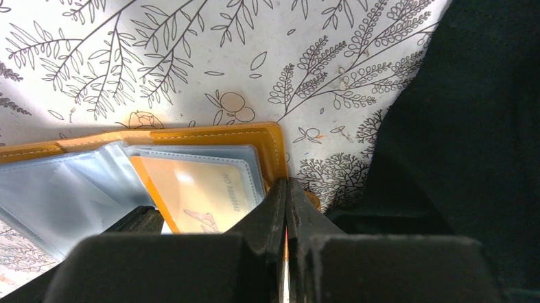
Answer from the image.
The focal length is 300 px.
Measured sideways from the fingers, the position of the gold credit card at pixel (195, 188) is 4.3 centimeters left.
